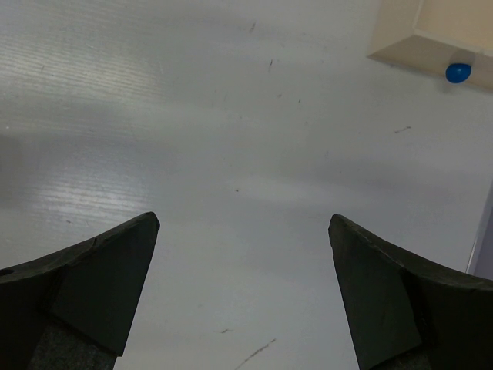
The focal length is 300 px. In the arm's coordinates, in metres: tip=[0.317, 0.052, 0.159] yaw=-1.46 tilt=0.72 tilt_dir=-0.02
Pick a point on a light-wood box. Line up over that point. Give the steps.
Light-wood box: at (425, 35)
Going straight down, the gripper lands at: (231, 177)
Offset right in the image ≈ 0.141 m
Offset up in the image ≈ 0.113 m
Image right, in the arm's axes = (cos(yaw), sin(yaw)) = (cos(-1.46), sin(-1.46)) = (0.111, -0.994)
Image up, in the arm's axes = (-sin(yaw), cos(yaw)) = (0.994, 0.111)
Move = offset right × image right + offset up × image up = 0.141 × (0.111, -0.994) + 0.113 × (0.994, 0.111) = (0.128, -0.128) m
Goal = tip + move = (0.317, 0.052) + (0.128, -0.128) = (0.445, -0.076) m
Length of the move = √(0.128² + (-0.128)²) = 0.181 m
Lined up before moving (within 0.02 m)? 0.181 ≥ 0.02, so no
